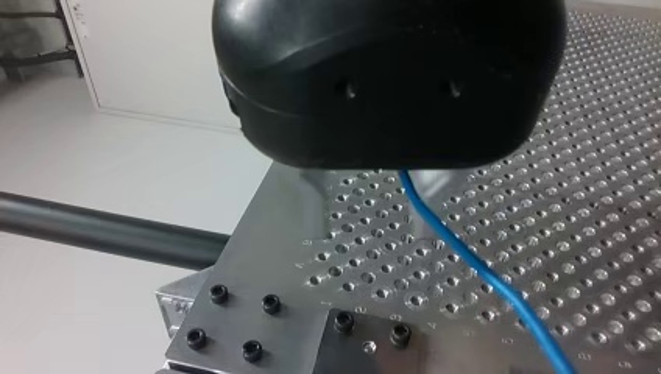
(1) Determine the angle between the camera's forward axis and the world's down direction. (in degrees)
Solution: About 51 degrees.
